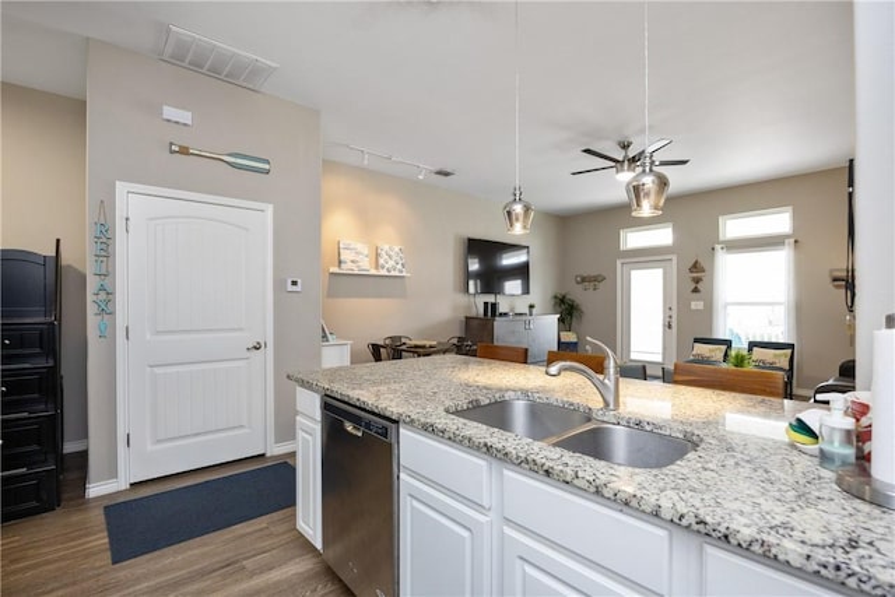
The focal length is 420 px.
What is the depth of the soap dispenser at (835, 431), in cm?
94.4
